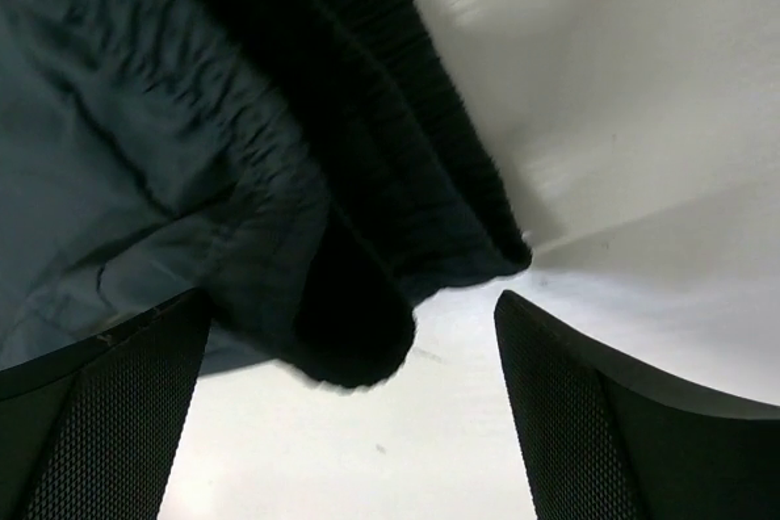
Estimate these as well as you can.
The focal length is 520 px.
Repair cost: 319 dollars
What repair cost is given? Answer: 319 dollars
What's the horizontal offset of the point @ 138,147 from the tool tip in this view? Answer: I'd say 0.073 m left.
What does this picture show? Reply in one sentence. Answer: A dark, crumpled piece of clothing with gathered edges lies on a pale surface, with two dark textured gripper fingers at the bottom corners.
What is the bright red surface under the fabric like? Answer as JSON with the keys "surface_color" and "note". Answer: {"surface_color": "white or pale grey", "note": "The surface is not bright red; it is pale, with some soft shadows."}
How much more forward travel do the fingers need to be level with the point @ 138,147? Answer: The point @ 138,147: 0.052 m.
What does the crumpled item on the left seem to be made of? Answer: Fabric
